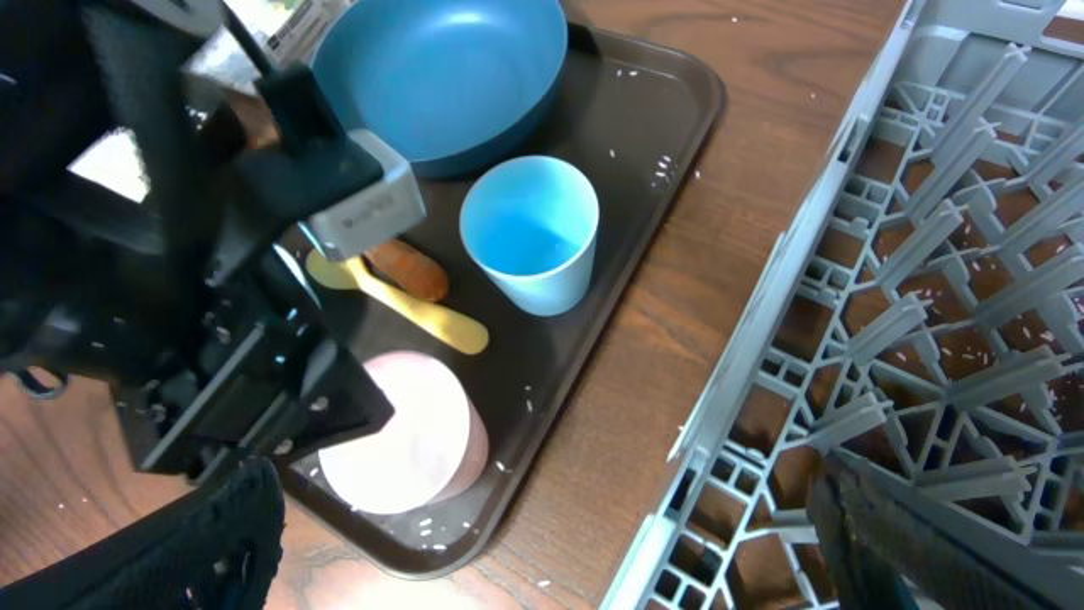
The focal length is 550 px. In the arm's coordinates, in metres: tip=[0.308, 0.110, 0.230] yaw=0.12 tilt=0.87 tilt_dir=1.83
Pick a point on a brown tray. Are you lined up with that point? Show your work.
Brown tray: at (641, 112)
Going straight down, the gripper lands at: (607, 540)
Error right in the image ≈ 0.041 m
Error up in the image ≈ 0.295 m
Image right, in the arm's axes = (cos(yaw), sin(yaw)) = (cos(0.12), sin(0.12)) = (0.993, 0.120)
Image up, in the arm's axes = (-sin(yaw), cos(yaw)) = (-0.120, 0.993)
Move = error right * image right + error up * image up = 0.041 * (0.993, 0.120) + 0.295 * (-0.120, 0.993) = (0.005, 0.298) m
New position = tip + move = (0.308, 0.110) + (0.005, 0.298) = (0.313, 0.408) m
Length of the move = sqrt(0.005^2 + 0.298^2) = 0.298 m
Lined up (within 0.02 m)? 0.298 >= 0.02, so no
